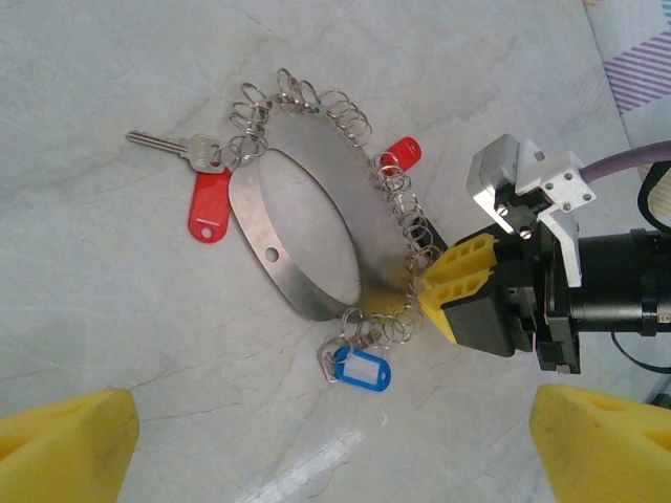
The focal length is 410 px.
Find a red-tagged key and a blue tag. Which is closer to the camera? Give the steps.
Red-tagged key: at (211, 206), depth ≈ 23.3 cm
Blue tag: at (364, 371), depth ≈ 26.9 cm
Depths: 23.3 < 26.9
Closer to the camera: red-tagged key
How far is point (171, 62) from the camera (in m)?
0.24
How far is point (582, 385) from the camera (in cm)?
41.6
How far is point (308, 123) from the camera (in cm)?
28.6
